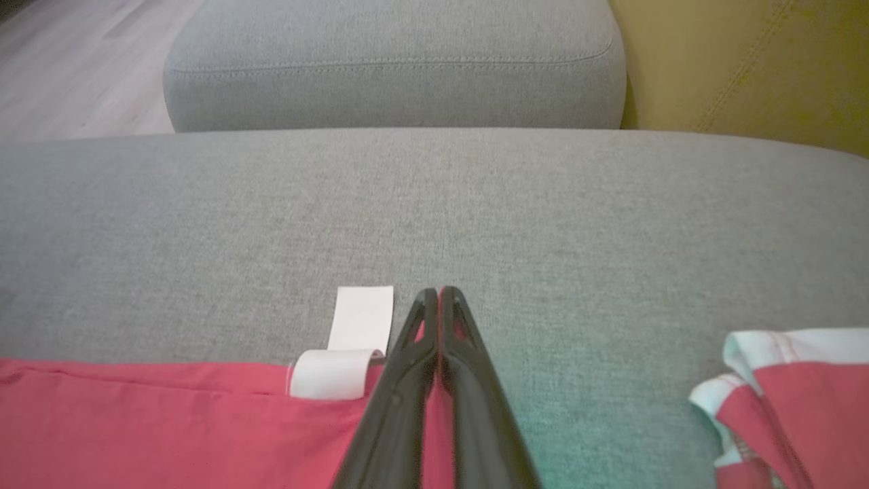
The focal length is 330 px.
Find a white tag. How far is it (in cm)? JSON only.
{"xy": [360, 326], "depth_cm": 13.9}
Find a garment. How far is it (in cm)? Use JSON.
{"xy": [170, 422], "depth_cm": 12.0}
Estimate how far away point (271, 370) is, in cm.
13.0
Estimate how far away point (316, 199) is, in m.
0.19
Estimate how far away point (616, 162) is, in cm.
20.0
